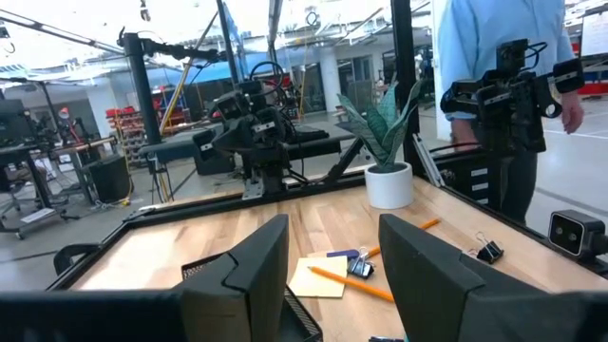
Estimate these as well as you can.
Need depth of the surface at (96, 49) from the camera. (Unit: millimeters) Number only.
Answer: 4211
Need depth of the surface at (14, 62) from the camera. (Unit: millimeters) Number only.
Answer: 3938
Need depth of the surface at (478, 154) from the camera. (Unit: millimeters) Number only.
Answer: 807
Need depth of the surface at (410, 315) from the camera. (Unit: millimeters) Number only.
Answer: 82
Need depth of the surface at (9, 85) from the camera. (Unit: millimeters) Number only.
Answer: 3838
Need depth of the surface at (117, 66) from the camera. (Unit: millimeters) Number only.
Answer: 4334
